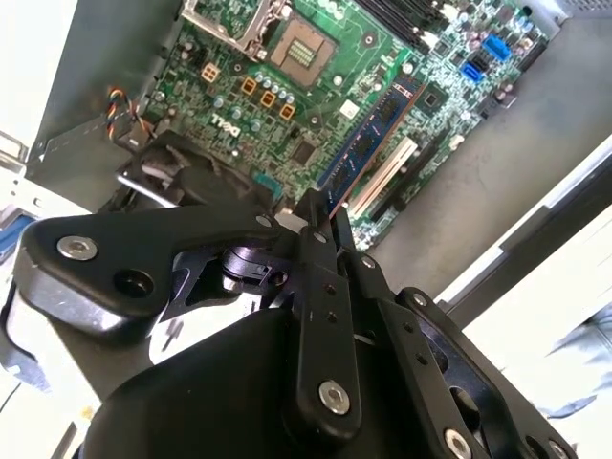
Relative to the camera, the spot at (518, 21) sits at a depth of 284 mm.
The actual distance between the spot at (82, 272) and the spot at (49, 130) is close to 171 mm.
From where the picture was taken, the spot at (200, 140) is about 333 mm away.
